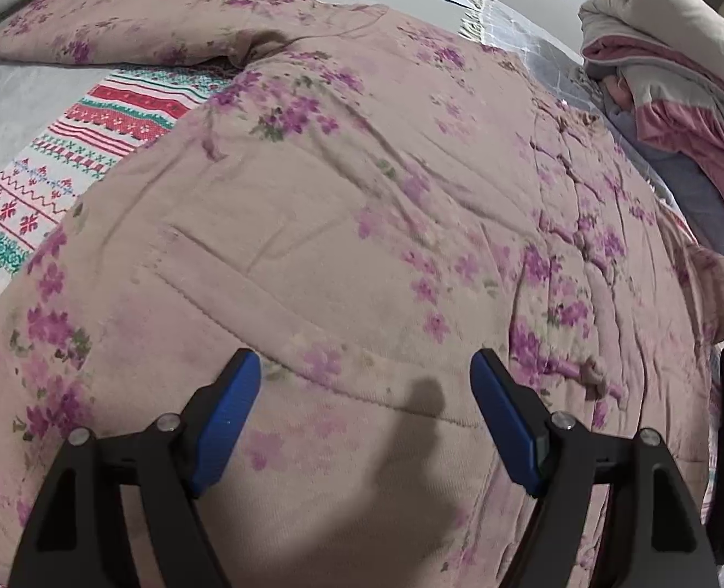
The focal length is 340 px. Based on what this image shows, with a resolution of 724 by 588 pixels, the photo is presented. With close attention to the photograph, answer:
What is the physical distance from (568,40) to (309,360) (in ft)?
7.274

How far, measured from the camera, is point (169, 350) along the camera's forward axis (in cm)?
11.1

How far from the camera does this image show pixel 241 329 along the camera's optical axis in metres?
0.123

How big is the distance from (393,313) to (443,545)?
0.340ft

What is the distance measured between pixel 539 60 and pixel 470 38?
20.0 centimetres

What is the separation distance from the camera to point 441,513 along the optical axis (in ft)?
0.368

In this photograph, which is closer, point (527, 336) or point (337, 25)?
point (527, 336)

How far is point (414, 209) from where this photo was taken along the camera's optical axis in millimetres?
171

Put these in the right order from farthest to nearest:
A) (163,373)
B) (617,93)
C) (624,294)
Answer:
1. (617,93)
2. (624,294)
3. (163,373)

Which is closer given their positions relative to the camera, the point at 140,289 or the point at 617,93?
the point at 140,289

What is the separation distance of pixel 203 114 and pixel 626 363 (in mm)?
326

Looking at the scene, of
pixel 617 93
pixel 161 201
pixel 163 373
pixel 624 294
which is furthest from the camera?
pixel 617 93

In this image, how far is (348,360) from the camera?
0.431 ft

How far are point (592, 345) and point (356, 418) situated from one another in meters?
0.158

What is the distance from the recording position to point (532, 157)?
0.253 metres

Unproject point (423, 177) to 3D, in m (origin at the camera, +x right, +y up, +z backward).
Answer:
(0.035, 0.066, -0.182)

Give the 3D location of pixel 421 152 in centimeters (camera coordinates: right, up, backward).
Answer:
(3.6, 8.6, -19.1)

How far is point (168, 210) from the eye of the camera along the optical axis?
131mm

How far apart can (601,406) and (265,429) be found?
194mm

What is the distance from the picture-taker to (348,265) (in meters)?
0.147

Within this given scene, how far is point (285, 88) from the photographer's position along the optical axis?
17.3 cm

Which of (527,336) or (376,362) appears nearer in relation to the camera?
(376,362)

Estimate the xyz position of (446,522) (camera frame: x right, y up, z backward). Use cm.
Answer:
(3.4, -9.3, -11.1)
